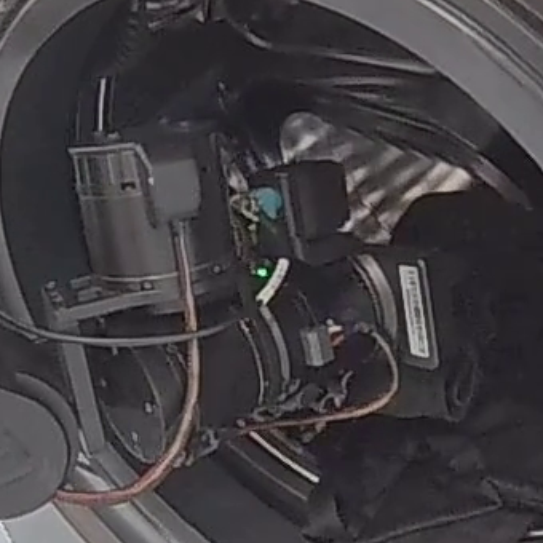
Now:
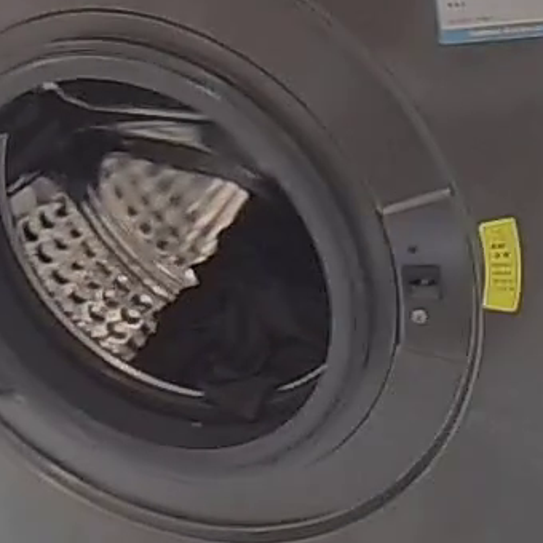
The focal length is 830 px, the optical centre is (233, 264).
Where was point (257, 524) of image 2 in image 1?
out of view
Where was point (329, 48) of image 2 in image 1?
out of view
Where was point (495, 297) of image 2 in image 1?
out of view
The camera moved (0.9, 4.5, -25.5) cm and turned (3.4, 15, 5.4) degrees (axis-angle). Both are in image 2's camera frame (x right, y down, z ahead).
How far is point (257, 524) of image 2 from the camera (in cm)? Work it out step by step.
In image 1: out of view, so can't triangulate
Depth ~ 62.0 cm
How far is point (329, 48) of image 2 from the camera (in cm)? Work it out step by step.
In image 1: out of view, so can't triangulate
Depth ~ 41.4 cm
